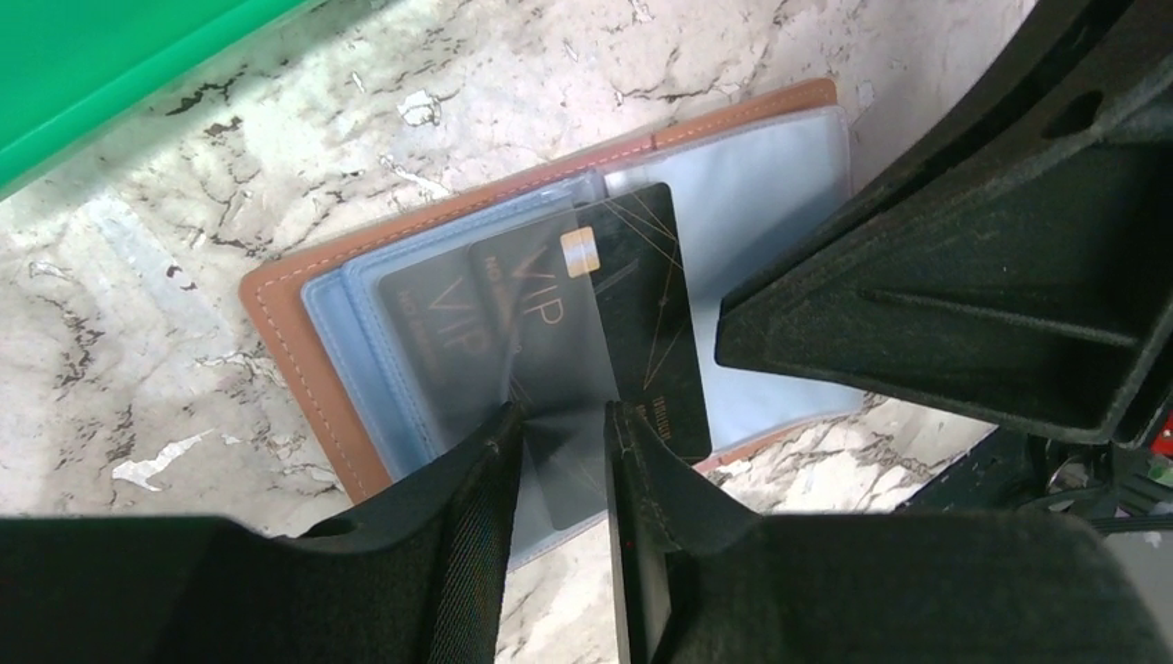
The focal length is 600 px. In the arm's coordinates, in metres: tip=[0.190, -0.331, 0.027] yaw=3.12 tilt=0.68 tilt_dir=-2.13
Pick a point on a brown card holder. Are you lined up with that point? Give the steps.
Brown card holder: at (270, 287)
Spot straight below the gripper: (554, 405)
Error right in the picture: about -0.062 m
Error up in the picture: about 0.035 m
Picture right, in the arm's axes = (cos(yaw), sin(yaw)) = (cos(3.12), sin(3.12)) = (-1.000, 0.022)
Picture up, in the arm's axes = (-sin(yaw), cos(yaw)) = (-0.022, -1.000)
Move = error right * picture right + error up * picture up = -0.062 * (-1.000, 0.022) + 0.035 * (-0.022, -1.000) = (0.061, -0.036) m
Target = tip + move = (0.190, -0.331) + (0.061, -0.036) = (0.251, -0.367) m
Length of the move = sqrt(0.061^2 + (-0.036)^2) = 0.071 m
Lined up (within 0.02 m)? 0.071 >= 0.02, so no
